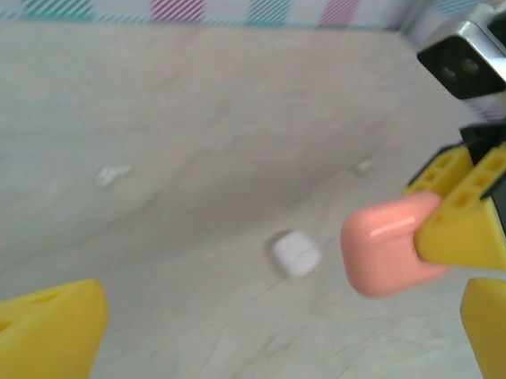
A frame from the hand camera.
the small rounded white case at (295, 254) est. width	2 inches
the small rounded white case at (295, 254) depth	15 inches
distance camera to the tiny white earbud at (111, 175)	15 inches
